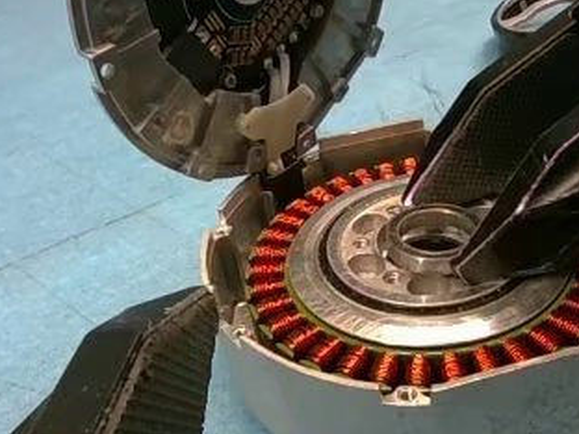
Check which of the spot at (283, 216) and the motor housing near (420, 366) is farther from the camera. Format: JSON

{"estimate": "spot at (283, 216)"}

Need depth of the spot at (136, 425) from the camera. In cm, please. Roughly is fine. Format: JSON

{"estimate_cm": 7}

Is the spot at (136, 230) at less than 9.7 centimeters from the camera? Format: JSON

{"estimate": false}

